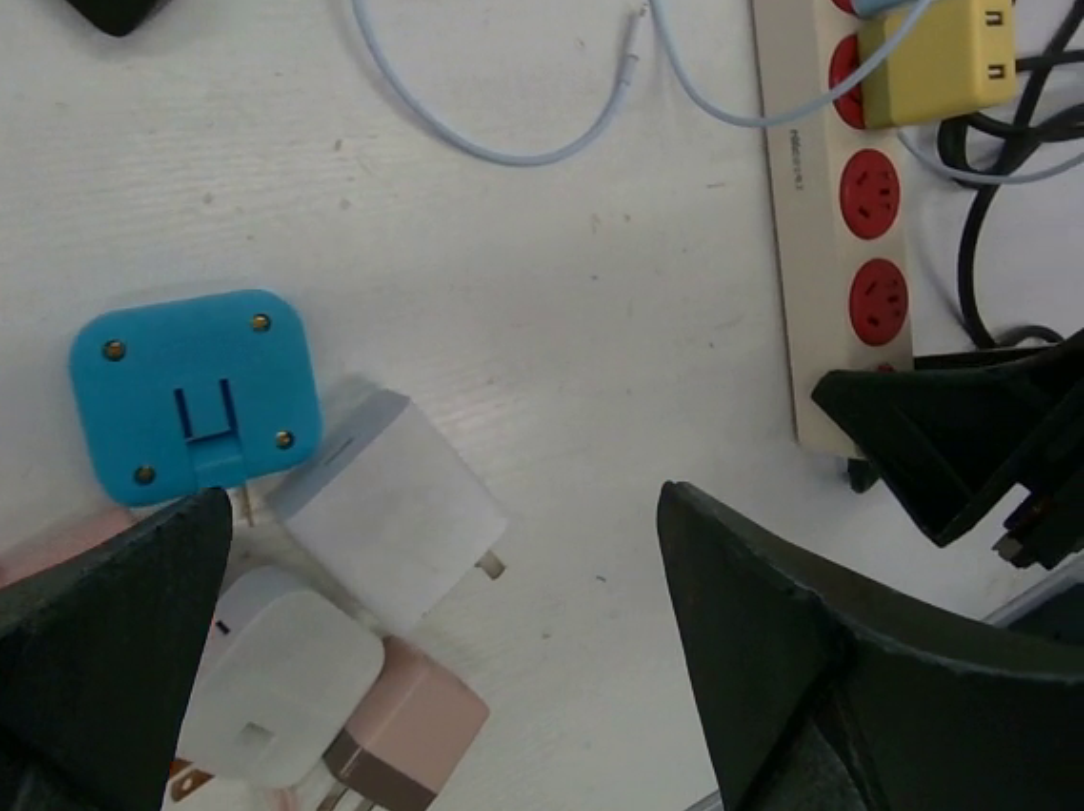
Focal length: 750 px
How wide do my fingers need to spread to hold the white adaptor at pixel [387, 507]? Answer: around 6.0 cm
